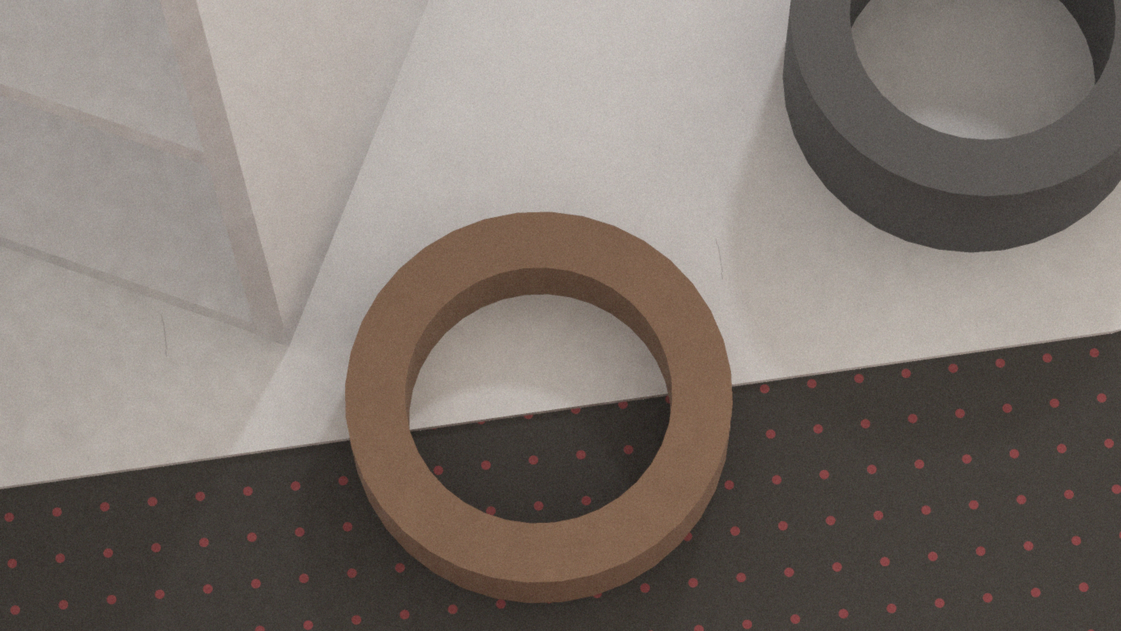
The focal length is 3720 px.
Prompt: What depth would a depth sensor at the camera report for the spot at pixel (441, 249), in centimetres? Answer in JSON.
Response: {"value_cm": 107.0}

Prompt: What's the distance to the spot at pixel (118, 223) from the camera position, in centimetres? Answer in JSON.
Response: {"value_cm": 108.9}

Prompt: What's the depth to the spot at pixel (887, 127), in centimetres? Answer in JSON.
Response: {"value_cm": 105.4}

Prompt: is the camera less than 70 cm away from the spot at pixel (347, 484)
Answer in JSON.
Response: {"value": false}

